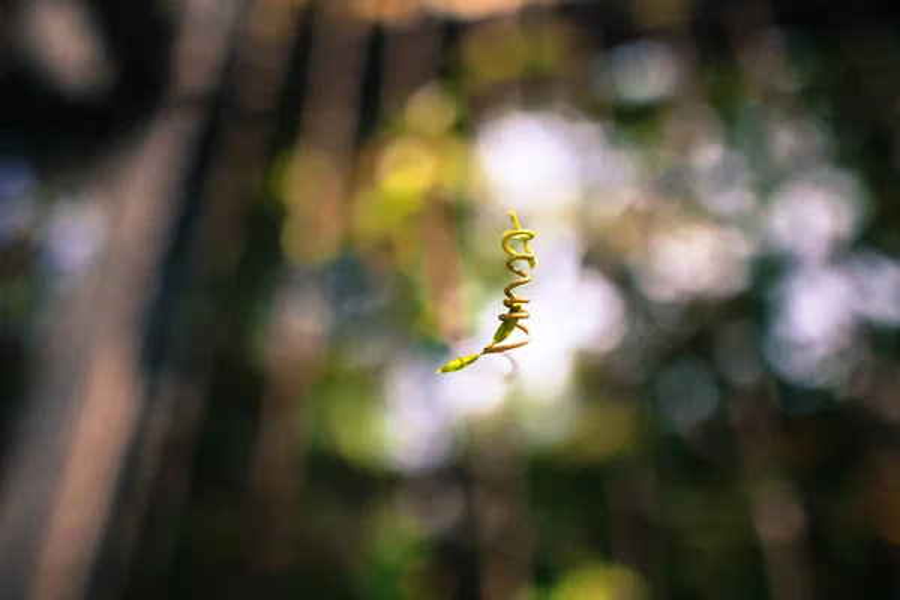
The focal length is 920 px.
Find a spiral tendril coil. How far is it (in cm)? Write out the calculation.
Position in the image: (509, 300)
Edge pixels: (464, 368), (530, 230)
Apparent size = √((530 − 464)² + (368 − 230)²) = 153 px
Actual size ≈ 3.4 cm
Distance = focal length × actual size / apparent size = 920 × 3.4 / 153 = 20.4 cm
